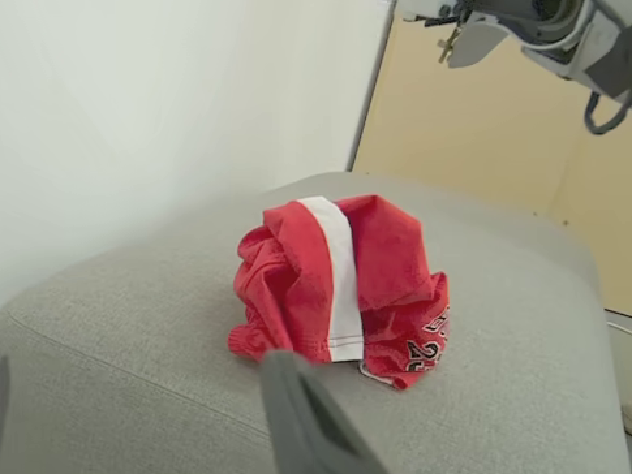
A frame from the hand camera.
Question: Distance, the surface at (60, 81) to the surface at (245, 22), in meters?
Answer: 0.498 meters.

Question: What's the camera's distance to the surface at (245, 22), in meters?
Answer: 1.222 meters.

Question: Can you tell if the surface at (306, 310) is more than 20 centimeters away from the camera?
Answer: Yes.

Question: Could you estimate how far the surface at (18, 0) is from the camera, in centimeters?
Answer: 70.7 centimeters.

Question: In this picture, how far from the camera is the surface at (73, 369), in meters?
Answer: 0.497 meters.

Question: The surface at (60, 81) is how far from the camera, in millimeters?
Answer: 802 millimeters.

